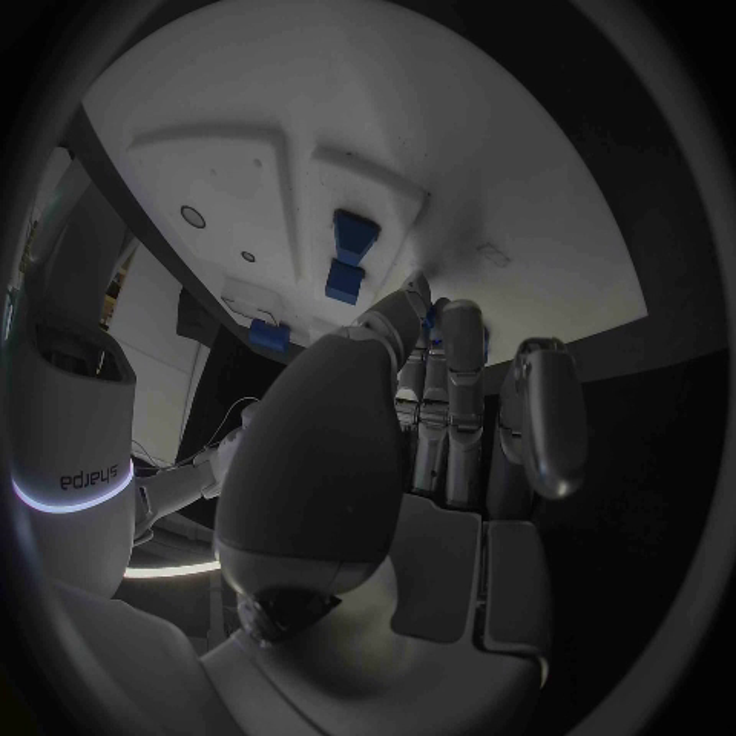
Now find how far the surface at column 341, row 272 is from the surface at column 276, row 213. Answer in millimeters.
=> 48 millimeters
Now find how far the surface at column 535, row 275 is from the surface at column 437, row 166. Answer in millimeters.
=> 76 millimeters
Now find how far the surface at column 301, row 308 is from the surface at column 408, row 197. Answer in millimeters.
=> 177 millimeters
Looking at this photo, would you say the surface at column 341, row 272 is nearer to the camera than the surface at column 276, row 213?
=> no
